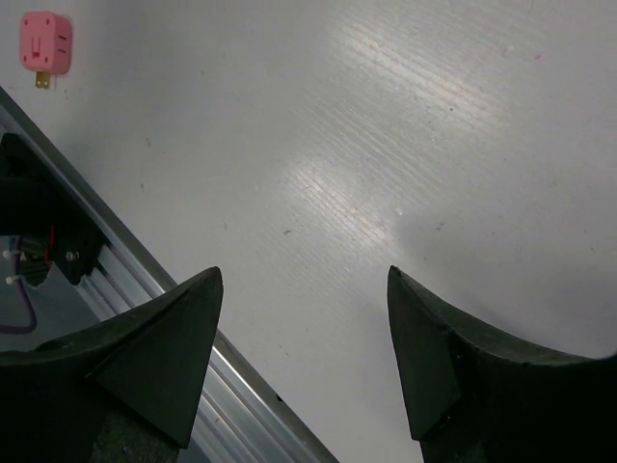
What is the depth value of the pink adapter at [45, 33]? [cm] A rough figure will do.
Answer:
37 cm
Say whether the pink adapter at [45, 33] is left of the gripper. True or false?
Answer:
true
